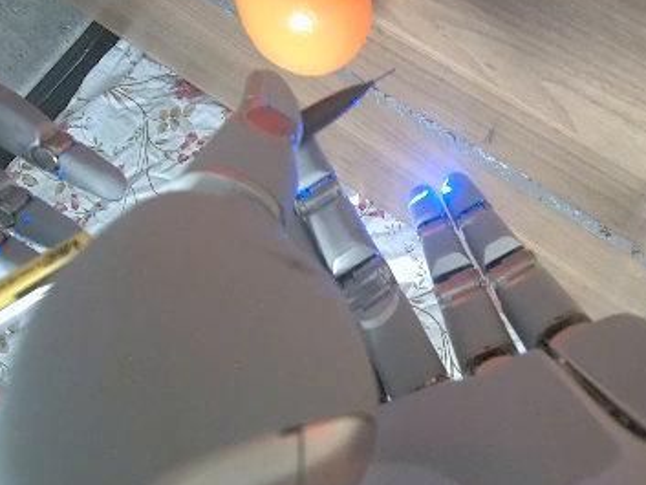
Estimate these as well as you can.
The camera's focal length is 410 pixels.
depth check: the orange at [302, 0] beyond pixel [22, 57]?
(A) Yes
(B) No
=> (B)
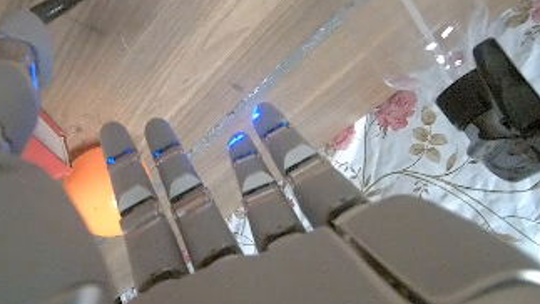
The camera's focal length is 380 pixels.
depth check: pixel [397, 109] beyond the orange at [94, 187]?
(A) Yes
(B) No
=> (A)
